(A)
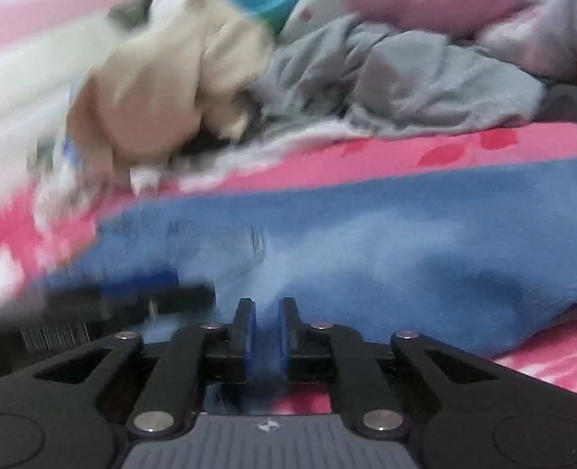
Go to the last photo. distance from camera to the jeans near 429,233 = 10 in
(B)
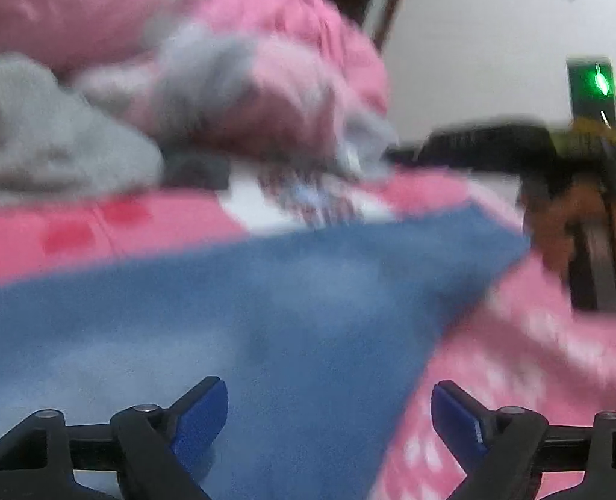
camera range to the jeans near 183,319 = 9 in
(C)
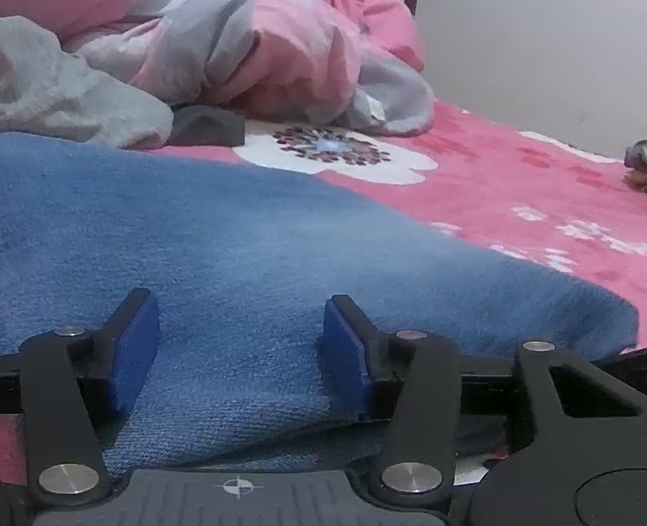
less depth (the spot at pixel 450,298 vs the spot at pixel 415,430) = the spot at pixel 415,430
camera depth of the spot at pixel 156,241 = 7 in
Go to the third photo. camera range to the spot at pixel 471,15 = 81 in
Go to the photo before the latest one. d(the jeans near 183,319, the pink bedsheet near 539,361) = 11 in
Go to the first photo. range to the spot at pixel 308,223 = 13 in
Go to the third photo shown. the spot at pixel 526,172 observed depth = 27 in
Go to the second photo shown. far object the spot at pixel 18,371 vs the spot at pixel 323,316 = the spot at pixel 323,316
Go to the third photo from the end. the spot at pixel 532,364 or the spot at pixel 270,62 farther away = the spot at pixel 270,62
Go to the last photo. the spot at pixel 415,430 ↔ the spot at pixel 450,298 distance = 5 in
